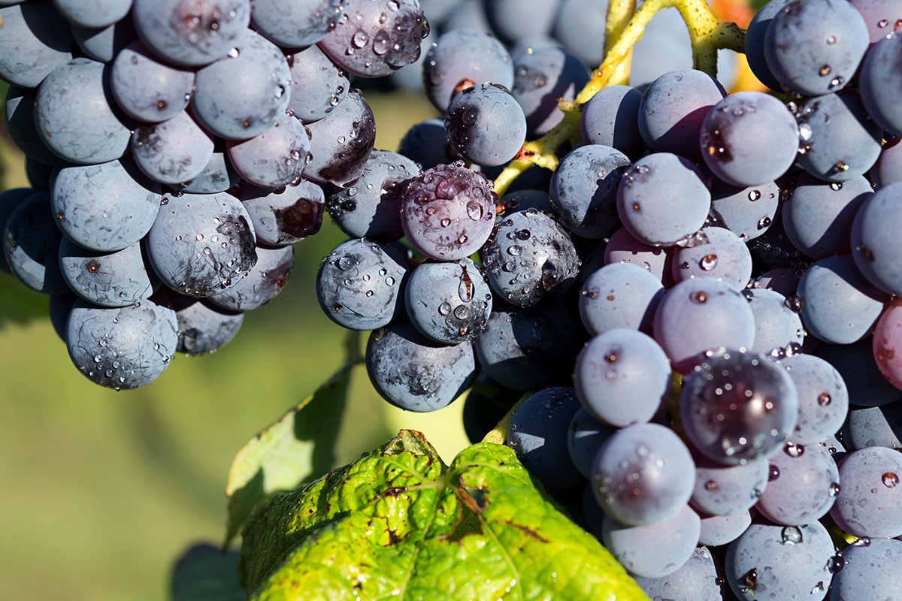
<question>How wide do my fingers need to spread to hold the single grape at (x=738, y=407)?</question>
<answer>Approx. 0.5 in</answer>
<question>At what distance from the camera does the green leaf at (x=288, y=448) appear?</question>
<answer>Approx. 8.9 in</answer>
